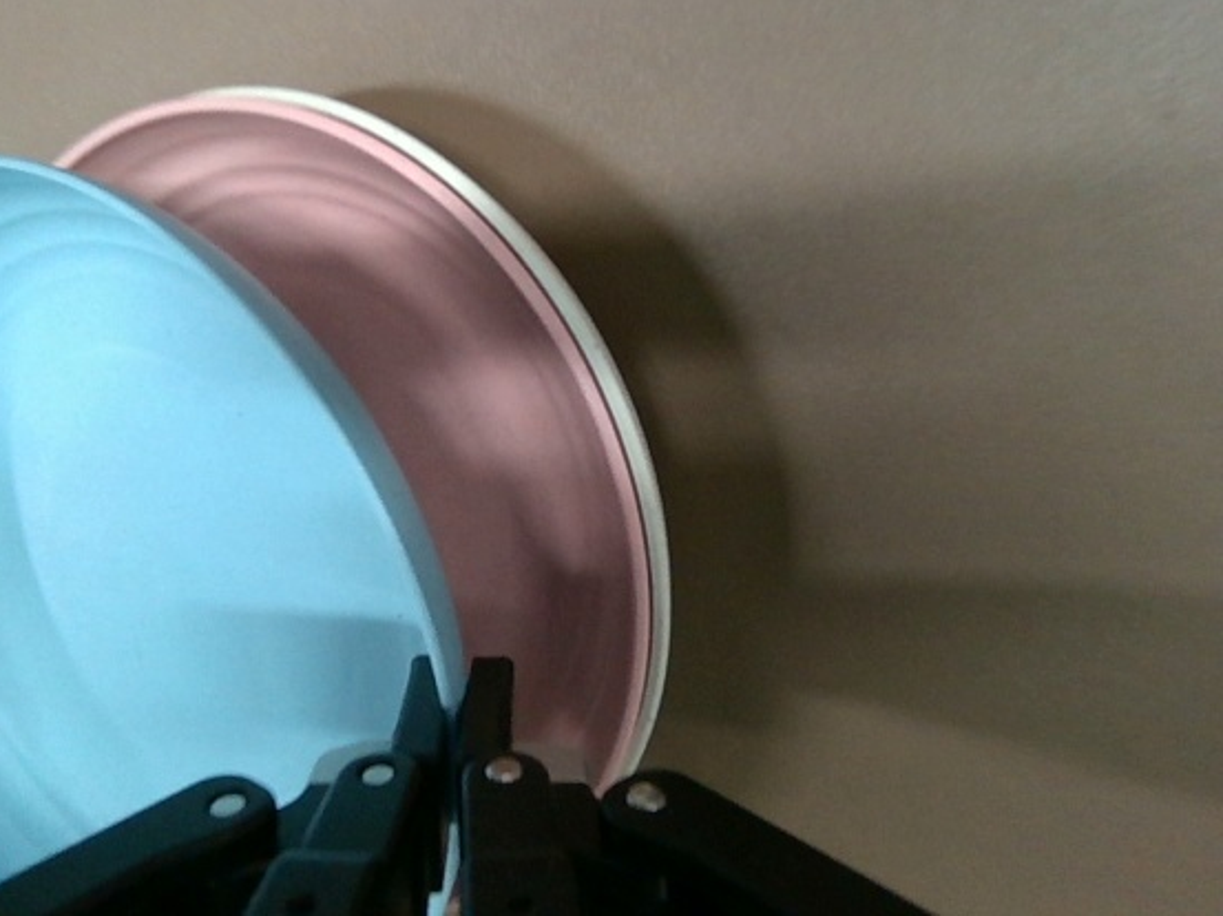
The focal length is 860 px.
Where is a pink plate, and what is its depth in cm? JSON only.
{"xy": [474, 357], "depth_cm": 18.4}
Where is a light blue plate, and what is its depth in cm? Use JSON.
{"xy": [129, 560], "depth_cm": 20.4}
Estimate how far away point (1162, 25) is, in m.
0.125
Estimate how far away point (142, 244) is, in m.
0.167
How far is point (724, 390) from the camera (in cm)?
17.3
